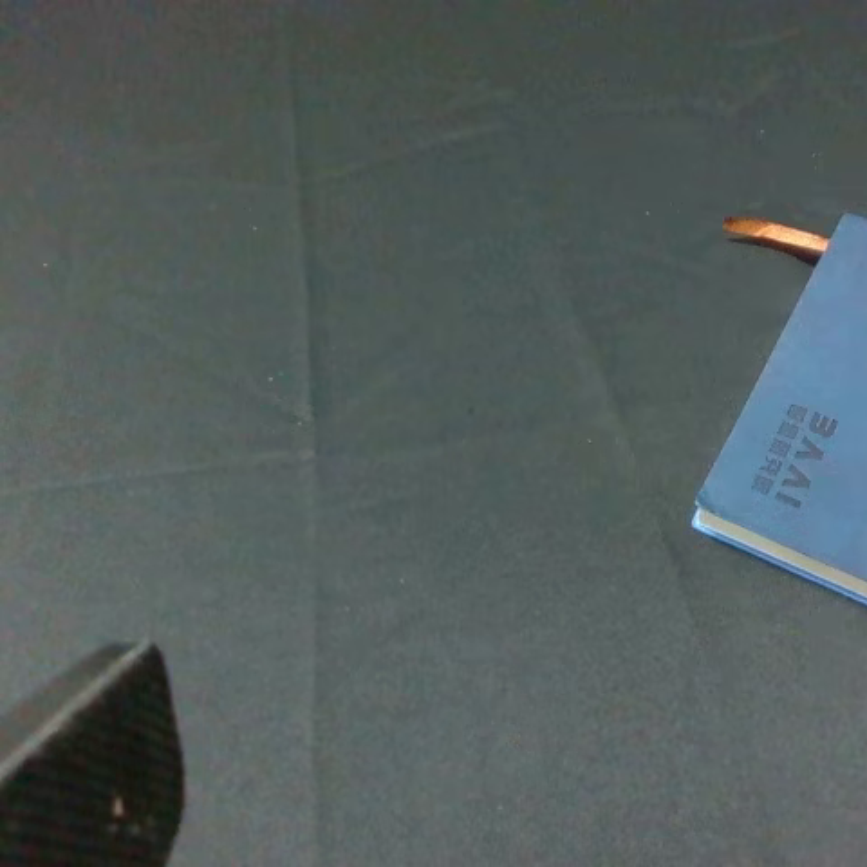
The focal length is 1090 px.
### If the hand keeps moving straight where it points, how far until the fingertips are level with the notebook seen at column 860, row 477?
24.3 centimetres

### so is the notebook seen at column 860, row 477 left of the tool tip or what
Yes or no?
no

